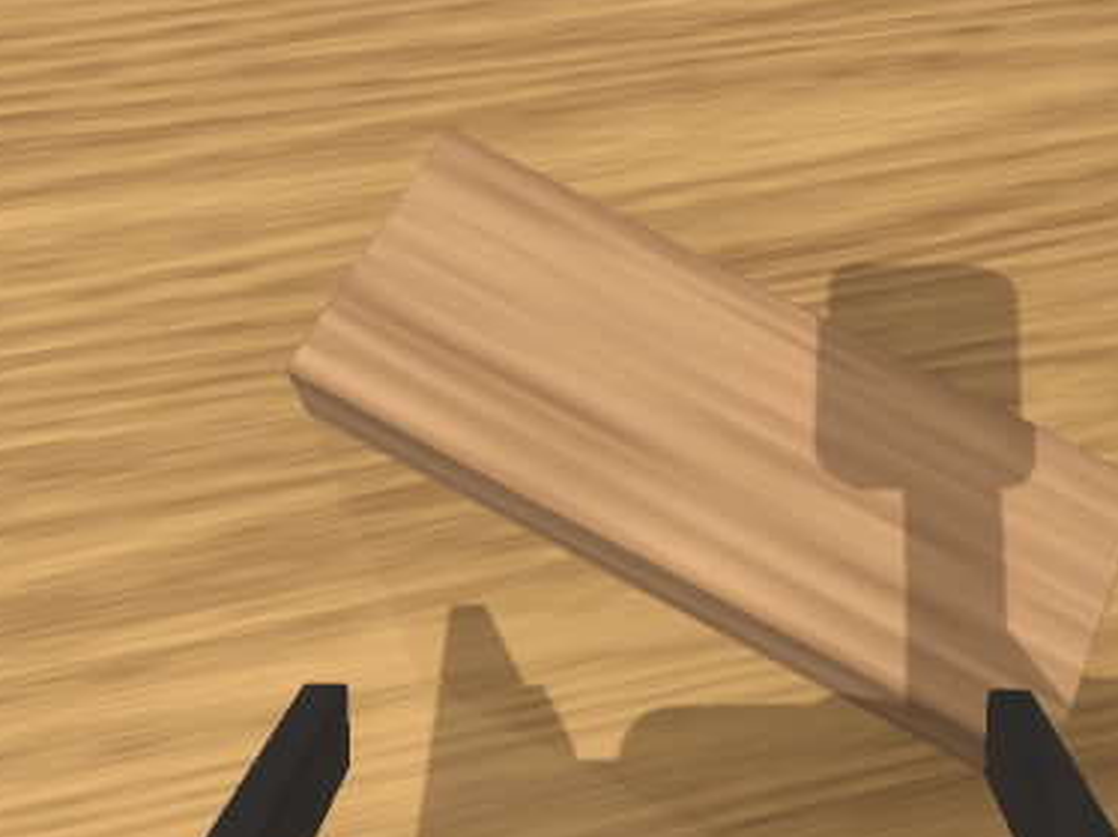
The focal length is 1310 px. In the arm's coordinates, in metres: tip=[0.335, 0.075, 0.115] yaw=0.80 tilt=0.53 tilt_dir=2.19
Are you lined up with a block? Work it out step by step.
Block: pixel (721, 449)
Where the gripper would land: (632, 747)
Offset right in the image ≈ 0.011 m
Offset up in the image ≈ 0.044 m
Image right, in the arm's axes = (cos(yaw), sin(yaw)) = (cos(0.80), sin(0.80)) = (0.697, 0.717)
Image up, in the arm's axes = (-sin(yaw), cos(yaw)) = (-0.717, 0.697)
Move = offset right · image right + offset up · image up = 0.011 · (0.697, 0.717) + 0.044 · (-0.717, 0.697) = (-0.024, 0.039) m
Goal = tip + move = (0.335, 0.075) + (-0.024, 0.039) = (0.311, 0.114) m
Distance to move = √((-0.024)² + 0.039²) = 0.046 m
Lined up (within 0.02 m)? 0.046 ≥ 0.02, so no
